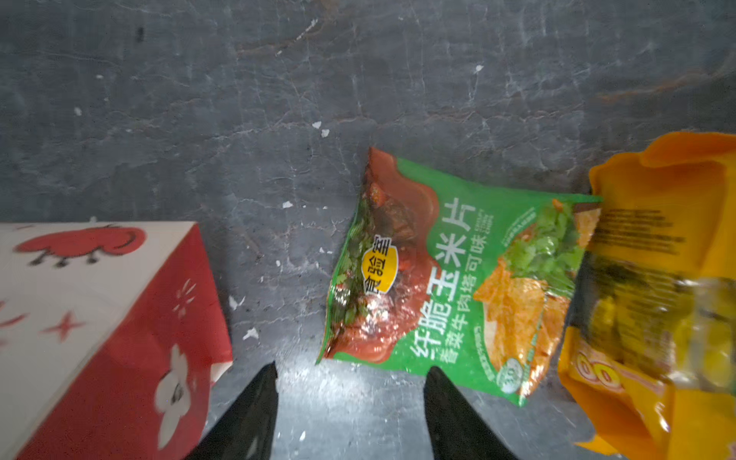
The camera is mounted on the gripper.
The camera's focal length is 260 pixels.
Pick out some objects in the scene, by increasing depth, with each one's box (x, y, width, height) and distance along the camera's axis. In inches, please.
red and white box: [0, 222, 232, 238]; 3.4 in
green snack bag: [318, 148, 282, 258]; 5.8 in

